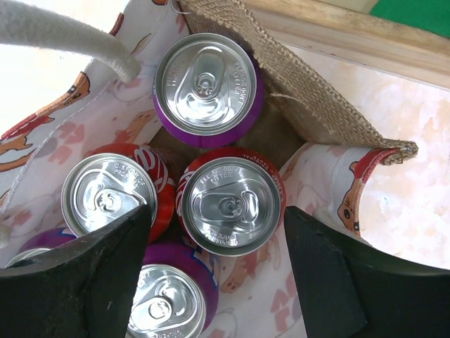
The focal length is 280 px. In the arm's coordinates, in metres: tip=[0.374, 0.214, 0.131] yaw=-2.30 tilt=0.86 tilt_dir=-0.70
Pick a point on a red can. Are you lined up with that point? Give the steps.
Red can: at (229, 190)
Spot straight below the gripper: (218, 208)
Offset right in the image ~ 0.007 m
Offset up in the image ~ 0.010 m
Image right, in the arm's axes = (cos(yaw), sin(yaw)) = (cos(-2.30), sin(-2.30)) = (-0.666, -0.746)
Image up, in the arm's axes = (-sin(yaw), cos(yaw)) = (0.746, -0.666)
Move = offset right * image right + offset up * image up = 0.007 * (-0.666, -0.746) + 0.010 * (0.746, -0.666) = (0.003, -0.012) m
Target = tip + move = (0.374, 0.214) + (0.003, -0.012) = (0.377, 0.202) m
Distance to move = sqrt(0.003**2 + (-0.012)**2) = 0.012 m
Lined up (within 0.02 m)? 0.012 < 0.02, so yes
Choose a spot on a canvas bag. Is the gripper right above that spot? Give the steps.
Canvas bag: at (310, 98)
Spot straight below the gripper: (218, 208)
Offset right in the image ~ 0.043 m
Offset up in the image ~ 0.053 m
Image right, in the arm's axes = (cos(yaw), sin(yaw)) = (cos(-2.30), sin(-2.30)) = (-0.666, -0.746)
Image up, in the arm's axes = (-sin(yaw), cos(yaw)) = (0.746, -0.666)
Move = offset right * image right + offset up * image up = 0.043 * (-0.666, -0.746) + 0.053 * (0.746, -0.666) = (0.011, -0.067) m
Target = tip + move = (0.374, 0.214) + (0.011, -0.067) = (0.385, 0.147) m
Distance to move = sqrt(0.011**2 + (-0.067)**2) = 0.068 m
Lined up (within 0.02 m)? 0.068 >= 0.02, so no
